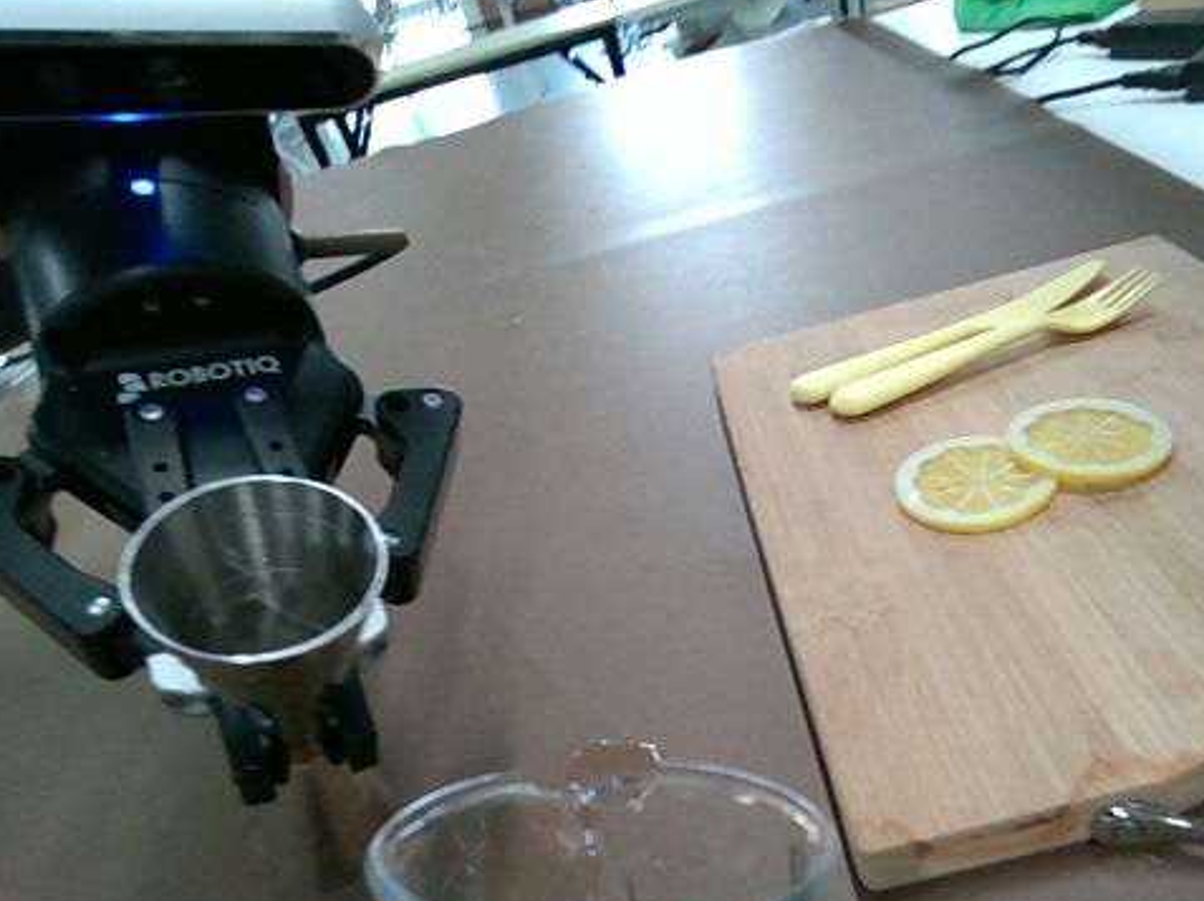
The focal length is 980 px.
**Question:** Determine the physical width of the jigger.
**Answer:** 1.9 inches.

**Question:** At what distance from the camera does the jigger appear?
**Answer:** 8.4 inches.

